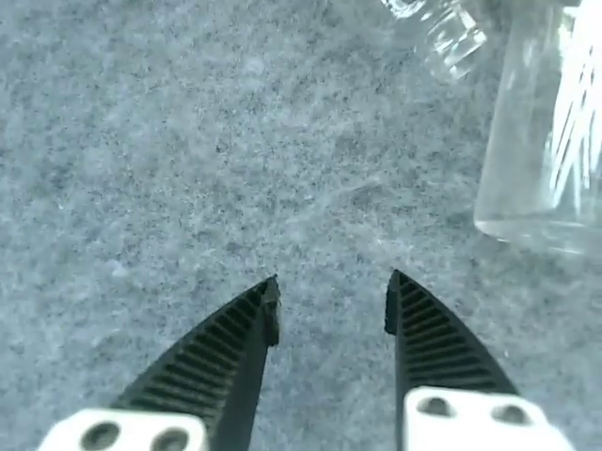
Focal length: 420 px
depth from camera for the spot at (x=3, y=269)
156 mm

Can you measure the spot at (x=3, y=269) to the spot at (x=406, y=363)?
148 mm

Quick one: depth of the spot at (x=309, y=399)?
134 mm

Guess how far the spot at (x=581, y=434) is from the lens.
121 mm

Taking depth into account, what's the distance between the spot at (x=29, y=174) and the spot at (x=48, y=358)?
68 mm

Would you say the spot at (x=29, y=174) or the spot at (x=328, y=435) is farther from the camera?
the spot at (x=29, y=174)

how far away is the spot at (x=406, y=363) from the camera in this shot
91 mm

